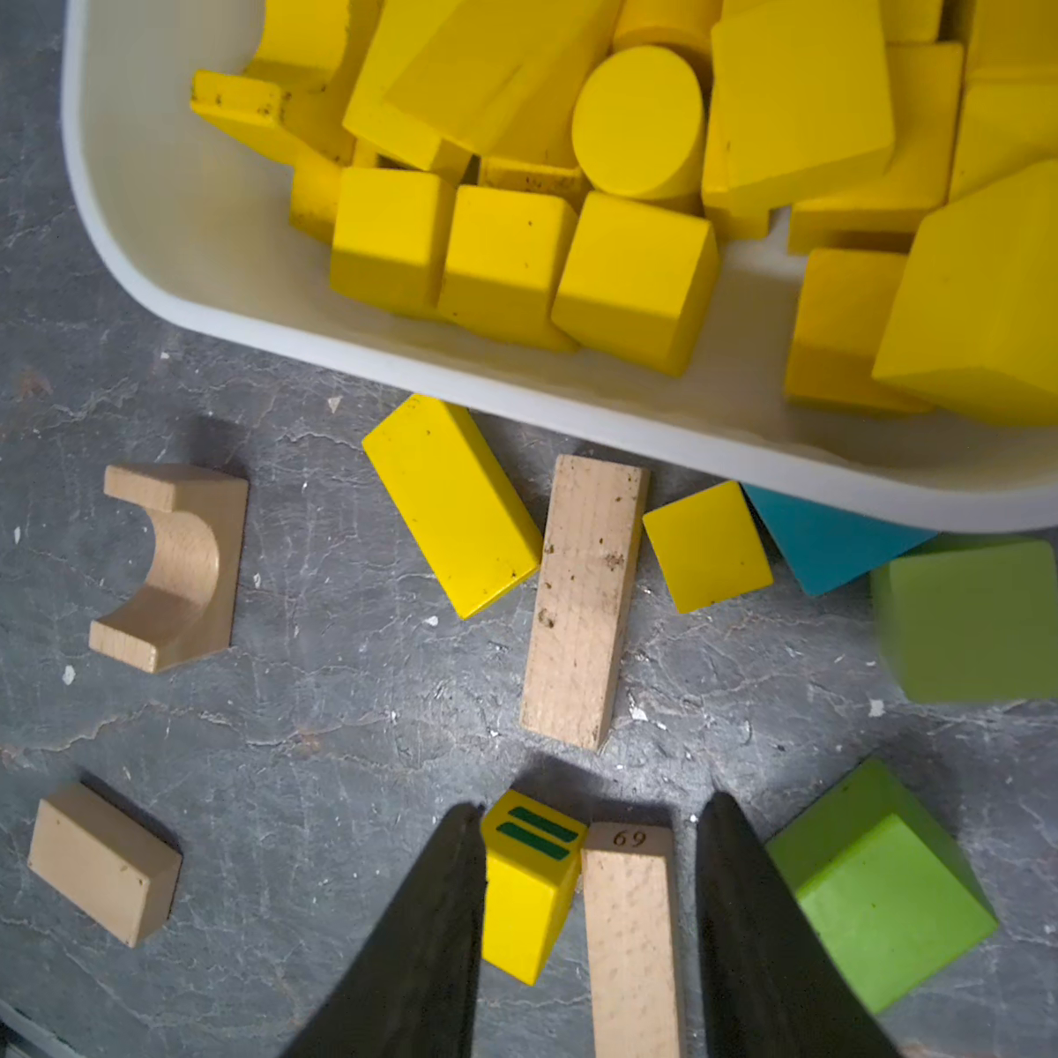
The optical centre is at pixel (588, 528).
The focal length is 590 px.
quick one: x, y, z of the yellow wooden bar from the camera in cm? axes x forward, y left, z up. 17.4, 3.8, 0.2
